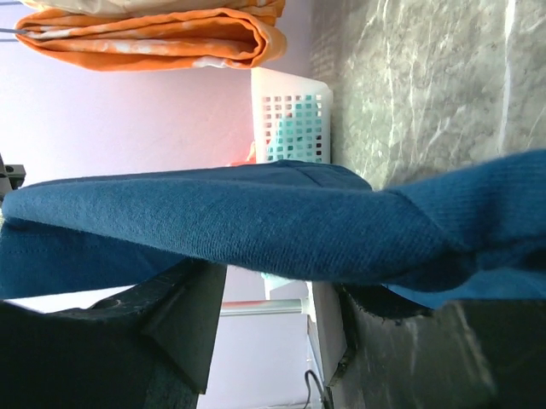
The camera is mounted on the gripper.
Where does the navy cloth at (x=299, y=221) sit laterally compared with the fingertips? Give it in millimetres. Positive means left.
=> -10
